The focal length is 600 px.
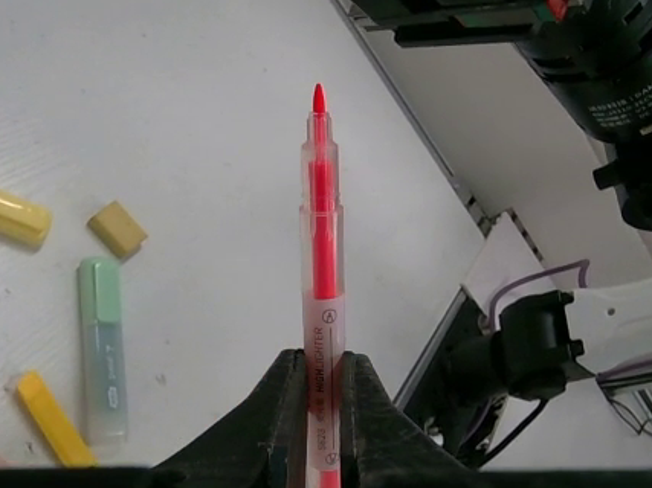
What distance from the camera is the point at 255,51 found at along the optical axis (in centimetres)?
59.1

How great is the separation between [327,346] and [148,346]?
29.0 cm

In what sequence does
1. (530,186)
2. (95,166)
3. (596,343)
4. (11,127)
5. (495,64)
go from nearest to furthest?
1. (11,127)
2. (95,166)
3. (596,343)
4. (495,64)
5. (530,186)

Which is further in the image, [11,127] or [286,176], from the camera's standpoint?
[286,176]

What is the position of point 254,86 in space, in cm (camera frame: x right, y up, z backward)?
(-6.5, 14.5, -57.0)

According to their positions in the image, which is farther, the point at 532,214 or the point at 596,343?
the point at 532,214

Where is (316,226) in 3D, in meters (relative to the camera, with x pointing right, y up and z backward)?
(-0.002, 0.004, -0.129)

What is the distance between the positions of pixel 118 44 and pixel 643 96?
0.392 metres

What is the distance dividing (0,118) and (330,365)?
34.6 centimetres

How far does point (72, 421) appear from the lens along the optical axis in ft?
1.131

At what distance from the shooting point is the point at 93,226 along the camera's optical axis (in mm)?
400

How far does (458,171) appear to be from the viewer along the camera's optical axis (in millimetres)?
828

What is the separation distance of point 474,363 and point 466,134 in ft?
1.157

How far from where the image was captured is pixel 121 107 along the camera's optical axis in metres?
0.458

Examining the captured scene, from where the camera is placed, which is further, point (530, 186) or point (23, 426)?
point (530, 186)

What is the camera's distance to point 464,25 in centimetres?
16.2

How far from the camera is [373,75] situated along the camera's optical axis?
2.380 feet

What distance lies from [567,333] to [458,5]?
15.76 inches

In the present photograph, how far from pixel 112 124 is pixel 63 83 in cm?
4.0

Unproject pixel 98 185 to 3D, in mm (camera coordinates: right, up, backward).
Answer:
(-155, 39, -418)

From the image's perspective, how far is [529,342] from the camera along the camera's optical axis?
0.501 m

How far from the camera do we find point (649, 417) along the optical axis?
92.6 centimetres

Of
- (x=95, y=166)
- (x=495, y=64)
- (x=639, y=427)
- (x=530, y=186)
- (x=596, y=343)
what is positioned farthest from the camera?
(x=639, y=427)
